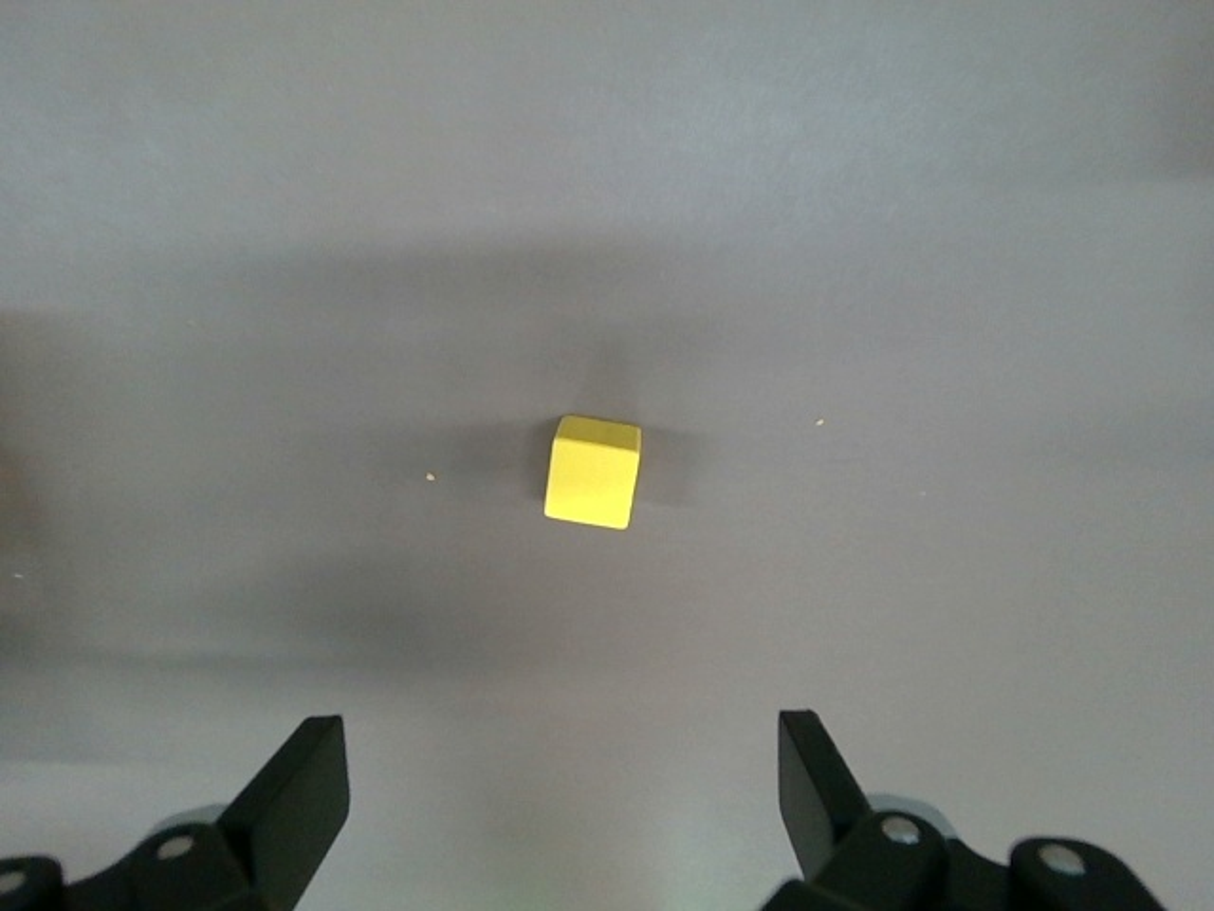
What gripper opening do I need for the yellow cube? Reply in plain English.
4.9cm, roughly.

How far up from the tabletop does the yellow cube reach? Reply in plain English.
Its top is 4.8cm up.

